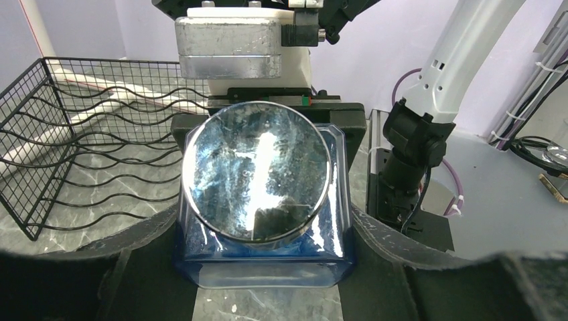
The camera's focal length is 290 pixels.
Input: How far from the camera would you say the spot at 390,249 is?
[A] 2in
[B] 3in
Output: [B] 3in
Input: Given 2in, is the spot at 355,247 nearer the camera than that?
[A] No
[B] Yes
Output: [A] No
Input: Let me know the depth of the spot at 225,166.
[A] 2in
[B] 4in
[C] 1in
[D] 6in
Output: [B] 4in
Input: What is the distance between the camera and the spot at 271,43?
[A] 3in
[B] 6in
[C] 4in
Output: [C] 4in
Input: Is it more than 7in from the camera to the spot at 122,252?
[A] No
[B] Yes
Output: [A] No
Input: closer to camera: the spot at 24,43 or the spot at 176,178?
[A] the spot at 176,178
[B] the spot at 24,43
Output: [A] the spot at 176,178
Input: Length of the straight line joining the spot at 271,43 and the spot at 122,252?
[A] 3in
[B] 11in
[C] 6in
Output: [A] 3in
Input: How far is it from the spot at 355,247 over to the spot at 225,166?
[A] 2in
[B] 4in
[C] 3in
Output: [A] 2in
